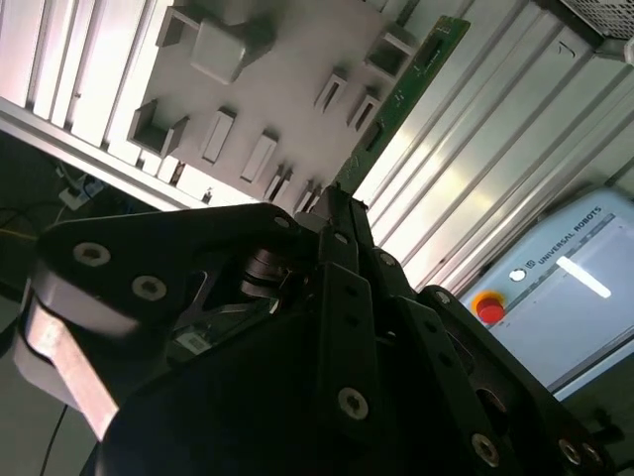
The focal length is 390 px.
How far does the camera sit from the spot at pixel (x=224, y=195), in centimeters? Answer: 44.2
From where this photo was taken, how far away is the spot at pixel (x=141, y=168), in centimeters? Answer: 43.2
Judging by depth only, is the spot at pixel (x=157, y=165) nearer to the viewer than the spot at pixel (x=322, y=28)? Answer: no
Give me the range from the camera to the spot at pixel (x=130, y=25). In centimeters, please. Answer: 35.5
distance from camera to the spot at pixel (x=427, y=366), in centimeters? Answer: 8.2
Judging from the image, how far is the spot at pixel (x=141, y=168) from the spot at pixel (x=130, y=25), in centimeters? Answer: 14.2
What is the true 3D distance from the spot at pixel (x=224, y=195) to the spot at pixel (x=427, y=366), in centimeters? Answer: 38.8
